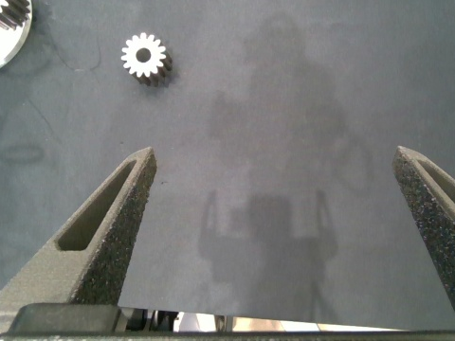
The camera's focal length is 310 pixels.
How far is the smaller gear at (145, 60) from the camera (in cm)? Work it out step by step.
True size ≈ 3.9 cm
Edge pixels: (131, 75), (161, 45)
Size in the image = √((161 - 131)² + (75 - 45)²) = 42 px
Depth = focal length × true size / size in the image = 310 × 3.9 / 42 = 28.8 cm
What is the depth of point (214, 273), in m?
0.298
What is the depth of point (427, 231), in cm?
10.0
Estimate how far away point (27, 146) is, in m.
0.310
